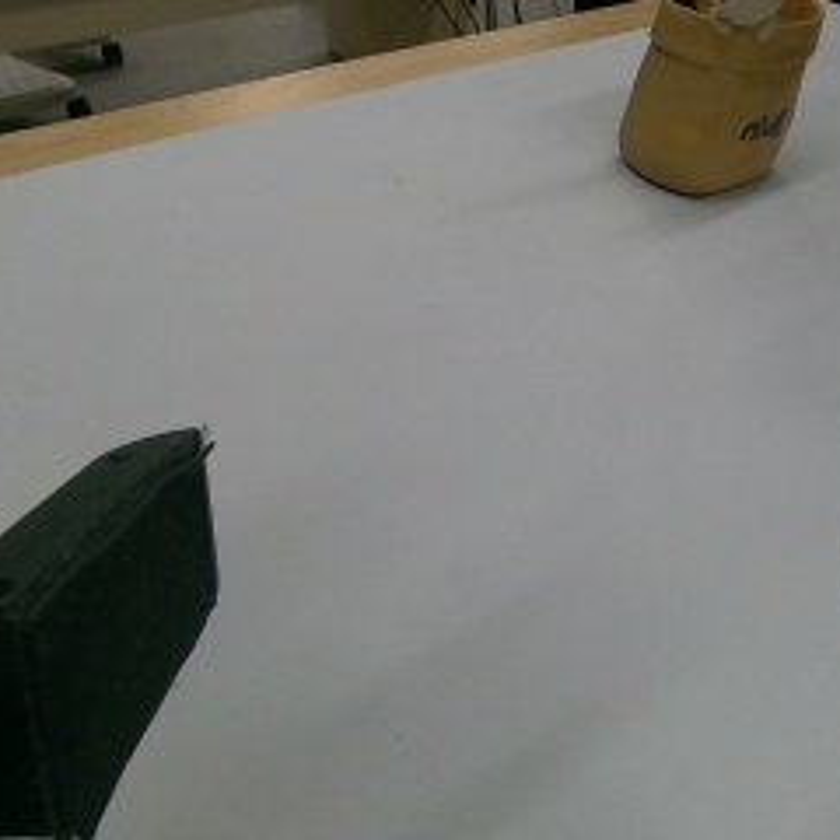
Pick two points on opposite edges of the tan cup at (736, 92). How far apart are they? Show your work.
Physical size: about 7.2 cm
Opposite edges: (645, 63), (792, 110)
Apparent size = sqrt((792 - 645)^2 + (110 - 63)^2) = 154 px
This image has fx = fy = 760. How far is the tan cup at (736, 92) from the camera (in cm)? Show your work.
Distance = focal length * physical size / apparent size = 760 * 7.2 / 154 = 35.5 cm
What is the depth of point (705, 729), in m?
0.18
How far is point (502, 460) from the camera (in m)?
0.24
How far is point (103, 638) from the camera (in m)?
0.07
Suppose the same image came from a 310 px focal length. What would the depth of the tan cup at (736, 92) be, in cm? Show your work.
Distance = focal length * physical size / apparent size = 310 * 7.2 / 154 = 14.5 cm
